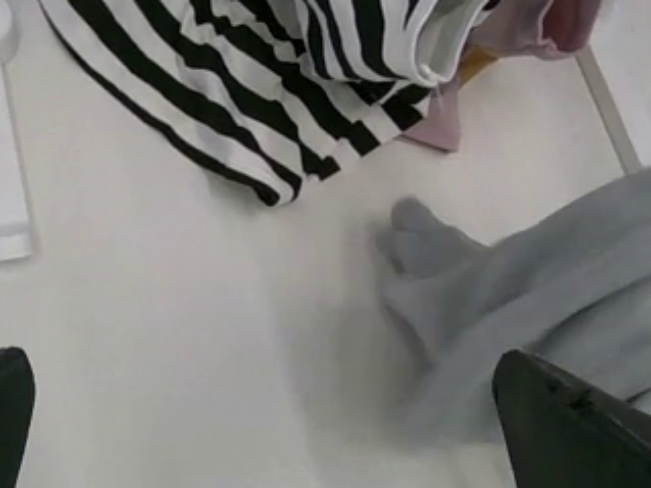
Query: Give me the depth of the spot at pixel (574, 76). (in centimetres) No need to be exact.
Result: Around 70 cm.
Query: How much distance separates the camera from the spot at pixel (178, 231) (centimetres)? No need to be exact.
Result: Around 53 cm.
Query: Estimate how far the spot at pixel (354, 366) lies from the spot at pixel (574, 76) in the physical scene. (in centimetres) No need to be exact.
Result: Around 35 cm.
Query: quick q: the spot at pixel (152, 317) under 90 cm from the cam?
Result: Yes.
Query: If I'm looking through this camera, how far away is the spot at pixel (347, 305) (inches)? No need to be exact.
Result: Around 21 in.
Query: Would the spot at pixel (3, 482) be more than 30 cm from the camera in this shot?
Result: No.
